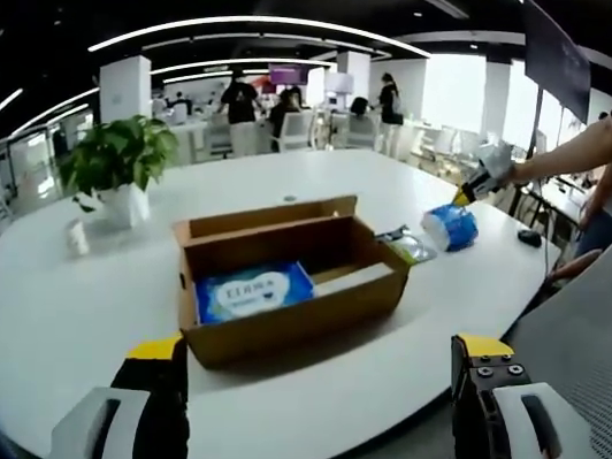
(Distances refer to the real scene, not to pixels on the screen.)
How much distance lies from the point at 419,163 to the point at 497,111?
2179 millimetres

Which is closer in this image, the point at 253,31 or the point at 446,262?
the point at 446,262

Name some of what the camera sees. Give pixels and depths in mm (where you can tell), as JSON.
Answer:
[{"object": "blue pack", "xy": [253, 291], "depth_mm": 343}, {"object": "white table", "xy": [60, 314]}, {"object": "brown shoe box", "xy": [290, 323], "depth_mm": 265}, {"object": "potted plant", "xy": [117, 161], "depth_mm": 432}, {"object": "grey mesh chair", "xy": [601, 349]}]

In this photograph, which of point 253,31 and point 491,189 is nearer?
point 491,189

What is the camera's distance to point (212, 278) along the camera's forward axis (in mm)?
357

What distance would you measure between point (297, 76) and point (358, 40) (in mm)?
3230

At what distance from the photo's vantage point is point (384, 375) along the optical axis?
0.819ft

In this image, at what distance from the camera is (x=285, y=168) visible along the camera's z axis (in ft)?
3.16

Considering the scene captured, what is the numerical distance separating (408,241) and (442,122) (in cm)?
560.0

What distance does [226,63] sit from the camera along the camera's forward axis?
525.1 centimetres

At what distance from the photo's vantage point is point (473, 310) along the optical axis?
325mm

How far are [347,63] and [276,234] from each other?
20.965ft

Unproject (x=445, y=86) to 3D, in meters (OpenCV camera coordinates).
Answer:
(3.140, -3.307, 4.194)

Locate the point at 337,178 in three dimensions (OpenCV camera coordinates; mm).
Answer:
(113, -183, 860)

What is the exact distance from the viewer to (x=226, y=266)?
36.6cm

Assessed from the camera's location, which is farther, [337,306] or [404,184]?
[404,184]

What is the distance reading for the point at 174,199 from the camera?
0.70 metres

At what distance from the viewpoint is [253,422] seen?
199mm
